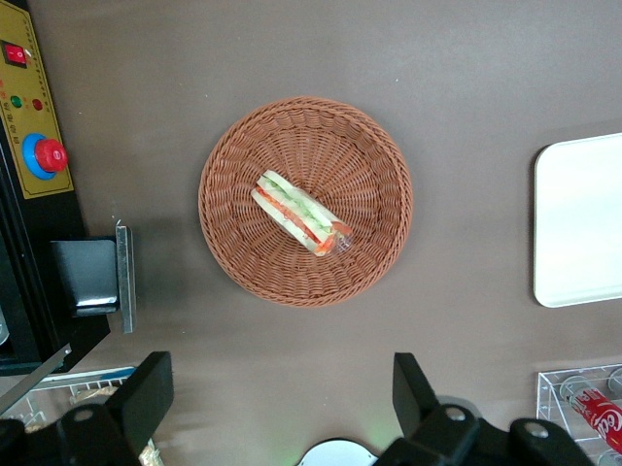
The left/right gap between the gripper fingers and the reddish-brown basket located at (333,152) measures 4.3 cm right.
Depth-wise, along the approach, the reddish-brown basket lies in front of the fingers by 39.7 cm.
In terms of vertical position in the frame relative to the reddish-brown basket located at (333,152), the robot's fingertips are further down.
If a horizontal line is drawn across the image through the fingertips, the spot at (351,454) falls below it.
